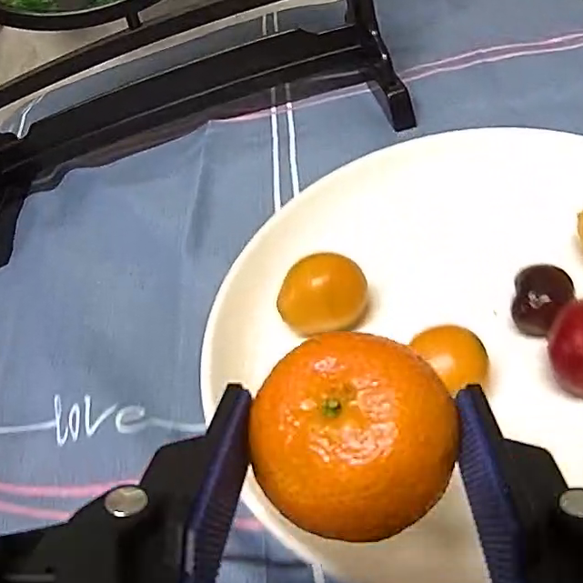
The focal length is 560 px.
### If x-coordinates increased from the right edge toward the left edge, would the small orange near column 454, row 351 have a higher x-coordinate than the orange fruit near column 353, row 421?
no

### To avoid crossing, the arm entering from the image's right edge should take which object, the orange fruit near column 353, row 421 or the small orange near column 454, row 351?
the small orange

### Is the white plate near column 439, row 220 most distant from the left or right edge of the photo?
left

